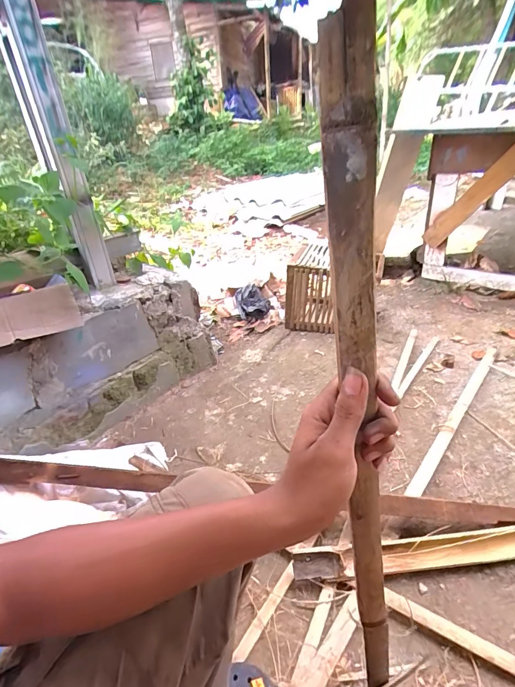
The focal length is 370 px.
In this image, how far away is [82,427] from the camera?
110.1cm

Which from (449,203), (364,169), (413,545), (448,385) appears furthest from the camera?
(449,203)

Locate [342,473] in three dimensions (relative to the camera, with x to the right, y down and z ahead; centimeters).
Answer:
(5.8, 8.8, 25.3)

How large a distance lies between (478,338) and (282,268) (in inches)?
46.55

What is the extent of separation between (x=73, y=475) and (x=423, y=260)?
6.151 feet

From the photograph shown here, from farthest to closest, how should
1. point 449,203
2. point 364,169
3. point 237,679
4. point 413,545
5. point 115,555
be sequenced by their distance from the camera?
point 449,203 > point 413,545 > point 237,679 > point 115,555 > point 364,169

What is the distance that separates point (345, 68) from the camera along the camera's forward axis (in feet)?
0.617

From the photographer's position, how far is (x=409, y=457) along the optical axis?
1.009 metres

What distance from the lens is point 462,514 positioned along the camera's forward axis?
0.772 metres

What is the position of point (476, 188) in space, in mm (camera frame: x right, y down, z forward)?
(965, -682, 1645)

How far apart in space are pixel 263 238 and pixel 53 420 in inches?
83.92

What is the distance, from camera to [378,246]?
7.464 ft

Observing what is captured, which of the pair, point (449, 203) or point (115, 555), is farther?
point (449, 203)

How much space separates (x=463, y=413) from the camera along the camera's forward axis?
1130mm

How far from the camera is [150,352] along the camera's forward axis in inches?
48.67

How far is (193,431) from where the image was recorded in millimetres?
1150

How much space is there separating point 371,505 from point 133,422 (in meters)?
1.012

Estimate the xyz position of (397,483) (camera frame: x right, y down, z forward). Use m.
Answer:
(0.352, 0.352, 0.936)

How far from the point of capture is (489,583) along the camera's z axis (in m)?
0.730

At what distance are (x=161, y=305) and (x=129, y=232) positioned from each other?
278 mm

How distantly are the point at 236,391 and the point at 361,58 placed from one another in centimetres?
116.9

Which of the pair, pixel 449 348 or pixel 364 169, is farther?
pixel 449 348

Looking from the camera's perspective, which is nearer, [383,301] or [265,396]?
[265,396]
